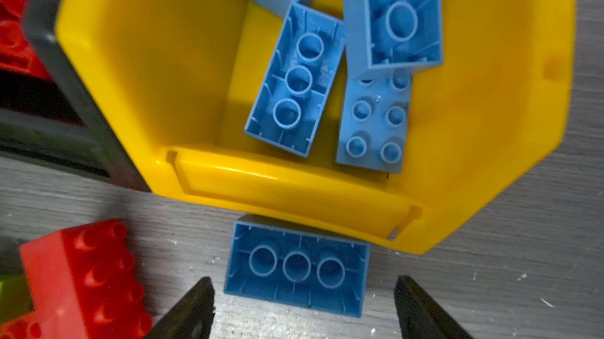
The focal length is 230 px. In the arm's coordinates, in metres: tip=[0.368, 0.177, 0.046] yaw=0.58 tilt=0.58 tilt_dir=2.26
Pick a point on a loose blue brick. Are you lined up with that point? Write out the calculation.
Loose blue brick: pixel (296, 266)
Where the gripper would land: (306, 277)
Error right in the picture ≈ -0.005 m
Error up in the picture ≈ 0.003 m
Picture right, in the arm's axes = (cos(yaw), sin(yaw)) = (cos(0.58), sin(0.58)) = (0.836, 0.548)
Picture up, in the arm's axes = (-sin(yaw), cos(yaw)) = (-0.548, 0.836)
Move = error right · picture right + error up · picture up = -0.005 · (0.836, 0.548) + 0.003 · (-0.548, 0.836) = (-0.006, 0.000) m
New position = tip + move = (0.368, 0.177) + (-0.006, 0.000) = (0.362, 0.177) m
Length of the move = √((-0.006)² + 0.000²) = 0.006 m
Lined up (within 0.02 m)? 0.006 < 0.02, so yes
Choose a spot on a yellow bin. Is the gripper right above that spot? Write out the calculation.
Yellow bin: pixel (294, 192)
Where the gripper would land: (306, 277)
Error right in the picture ≈ -0.003 m
Error up in the picture ≈ 0.038 m
Picture right, in the arm's axes = (cos(yaw), sin(yaw)) = (cos(0.58), sin(0.58)) = (0.836, 0.548)
Picture up, in the arm's axes = (-sin(yaw), cos(yaw)) = (-0.548, 0.836)
Move = error right · picture right + error up · picture up = -0.003 · (0.836, 0.548) + 0.038 · (-0.548, 0.836) = (-0.023, 0.030) m
New position = tip + move = (0.368, 0.177) + (-0.023, 0.030) = (0.345, 0.207) m
Length of the move = √((-0.023)² + 0.030²) = 0.038 m
Lined up (within 0.02 m)? 0.038 ≥ 0.02, so no
